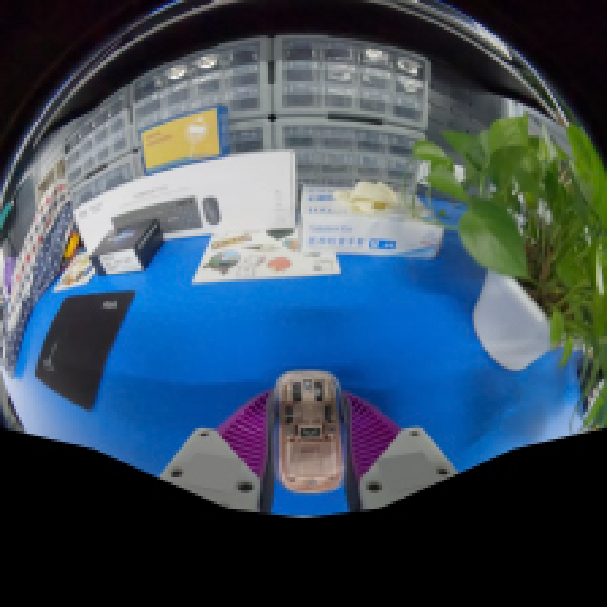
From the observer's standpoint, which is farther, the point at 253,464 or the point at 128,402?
the point at 128,402

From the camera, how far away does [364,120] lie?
1.025ft

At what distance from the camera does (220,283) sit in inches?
12.39

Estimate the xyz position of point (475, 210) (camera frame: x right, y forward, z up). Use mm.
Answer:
(138, 142, 75)

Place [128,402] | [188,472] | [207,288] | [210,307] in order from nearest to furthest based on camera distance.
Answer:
1. [188,472]
2. [128,402]
3. [210,307]
4. [207,288]

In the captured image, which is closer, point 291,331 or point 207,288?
point 291,331

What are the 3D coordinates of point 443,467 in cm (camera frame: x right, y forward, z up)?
(5.4, 6.2, -6.4)

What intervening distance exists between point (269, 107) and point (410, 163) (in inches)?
11.12

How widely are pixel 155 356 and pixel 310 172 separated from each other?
0.389 metres

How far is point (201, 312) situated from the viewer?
27.7cm

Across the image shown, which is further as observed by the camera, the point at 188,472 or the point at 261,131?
the point at 261,131

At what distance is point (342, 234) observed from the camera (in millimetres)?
327

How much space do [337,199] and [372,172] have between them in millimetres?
138

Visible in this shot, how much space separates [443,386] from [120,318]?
1.377ft

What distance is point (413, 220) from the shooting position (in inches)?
12.05

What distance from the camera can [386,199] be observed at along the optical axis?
317mm

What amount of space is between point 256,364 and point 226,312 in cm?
8.3

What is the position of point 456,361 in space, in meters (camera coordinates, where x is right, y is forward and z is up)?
(0.173, 0.222, -0.067)

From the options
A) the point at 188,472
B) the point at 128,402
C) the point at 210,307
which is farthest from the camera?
the point at 210,307

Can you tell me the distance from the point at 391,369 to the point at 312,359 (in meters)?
0.081

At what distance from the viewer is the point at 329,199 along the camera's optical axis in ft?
1.107

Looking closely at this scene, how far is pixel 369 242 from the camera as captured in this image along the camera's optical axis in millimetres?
337

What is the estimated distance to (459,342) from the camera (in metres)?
0.240
